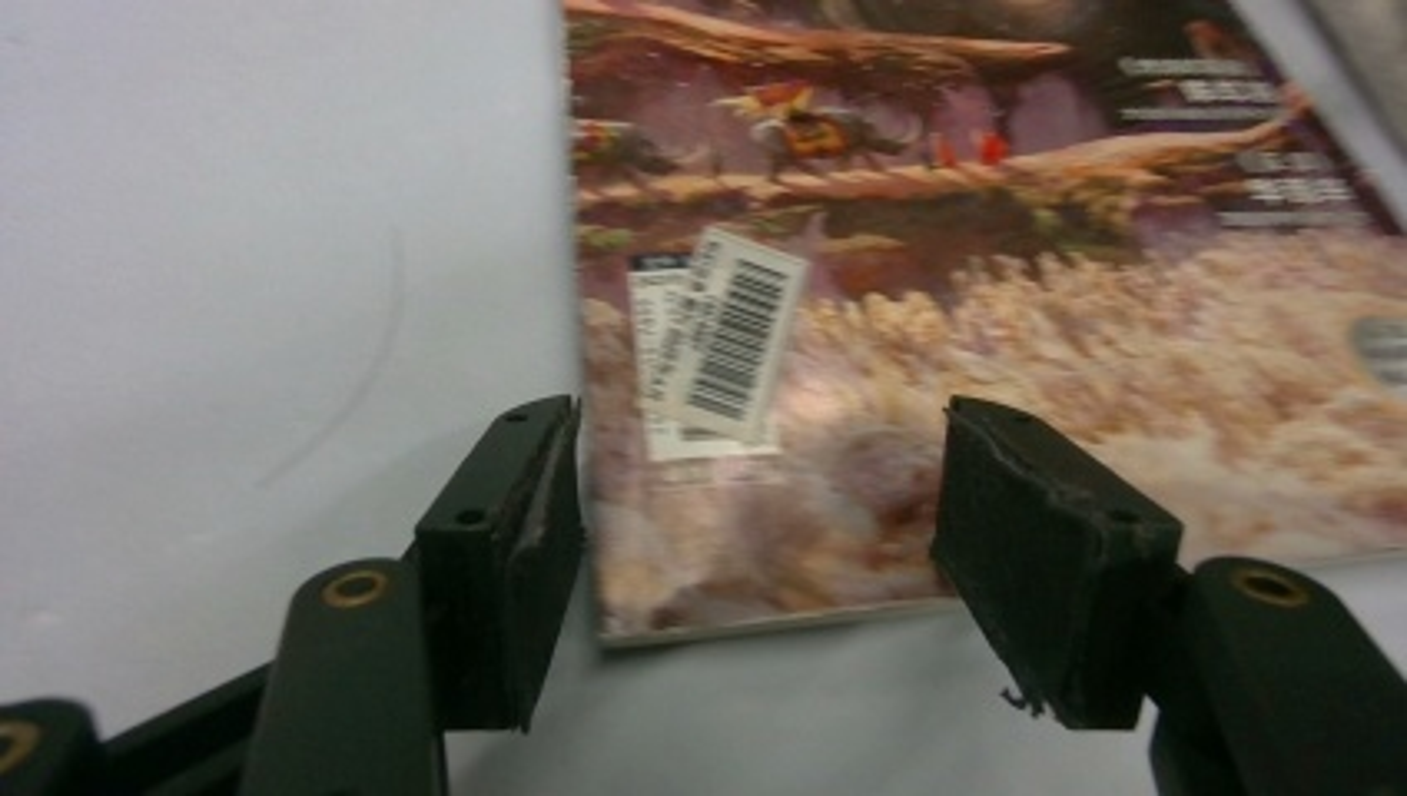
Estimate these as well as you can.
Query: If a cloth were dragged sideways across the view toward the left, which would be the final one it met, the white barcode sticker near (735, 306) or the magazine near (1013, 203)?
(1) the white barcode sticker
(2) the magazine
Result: 1
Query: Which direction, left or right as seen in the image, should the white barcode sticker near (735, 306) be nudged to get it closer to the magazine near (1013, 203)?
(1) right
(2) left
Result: 1
